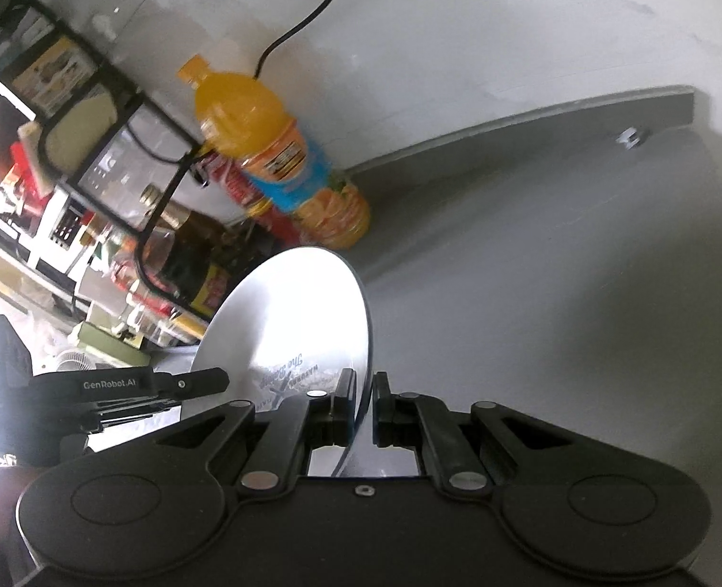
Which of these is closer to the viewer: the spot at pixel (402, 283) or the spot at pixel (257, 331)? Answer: spot at pixel (257, 331)
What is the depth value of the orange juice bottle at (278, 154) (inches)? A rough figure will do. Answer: 13
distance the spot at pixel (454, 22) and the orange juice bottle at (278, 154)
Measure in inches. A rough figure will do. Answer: 9
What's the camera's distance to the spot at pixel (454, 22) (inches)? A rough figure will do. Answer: 10
